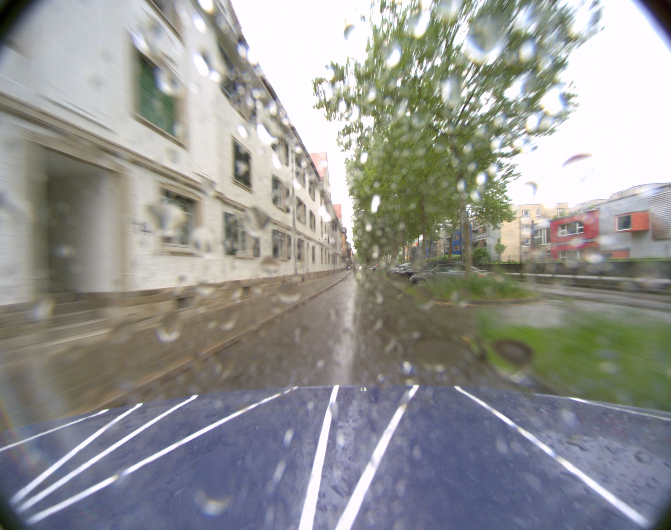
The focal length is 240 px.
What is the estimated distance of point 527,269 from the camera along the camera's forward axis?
17072 millimetres

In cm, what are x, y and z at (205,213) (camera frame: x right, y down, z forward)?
(-406, -168, 726)

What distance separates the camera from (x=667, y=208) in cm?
2034

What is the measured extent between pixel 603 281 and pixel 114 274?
1913cm

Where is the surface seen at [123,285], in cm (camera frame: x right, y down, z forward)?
(-448, 38, 494)

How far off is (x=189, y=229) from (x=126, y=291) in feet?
8.39

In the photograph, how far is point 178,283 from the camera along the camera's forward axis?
632cm

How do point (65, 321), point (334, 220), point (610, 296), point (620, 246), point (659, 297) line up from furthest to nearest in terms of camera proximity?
point (334, 220), point (620, 246), point (610, 296), point (659, 297), point (65, 321)

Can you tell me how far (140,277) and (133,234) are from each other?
978 mm

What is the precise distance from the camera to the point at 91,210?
4.94 m

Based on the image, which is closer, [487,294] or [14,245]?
[14,245]

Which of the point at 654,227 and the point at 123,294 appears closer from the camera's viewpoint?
the point at 123,294

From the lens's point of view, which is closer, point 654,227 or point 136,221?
point 136,221

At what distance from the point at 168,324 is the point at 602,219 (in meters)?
40.3

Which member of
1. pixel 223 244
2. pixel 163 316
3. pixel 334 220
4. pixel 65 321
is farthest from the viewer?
pixel 334 220

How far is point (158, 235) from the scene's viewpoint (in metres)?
5.73

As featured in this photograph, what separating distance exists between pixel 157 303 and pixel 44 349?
185 cm

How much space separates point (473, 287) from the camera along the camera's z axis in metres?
9.30

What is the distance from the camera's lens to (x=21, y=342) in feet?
11.5

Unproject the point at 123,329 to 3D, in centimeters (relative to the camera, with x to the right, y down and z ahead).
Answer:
(-441, 128, 488)

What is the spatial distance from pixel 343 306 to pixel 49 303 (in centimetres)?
760

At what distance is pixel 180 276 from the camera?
21.0ft

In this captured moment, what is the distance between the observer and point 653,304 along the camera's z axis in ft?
26.5
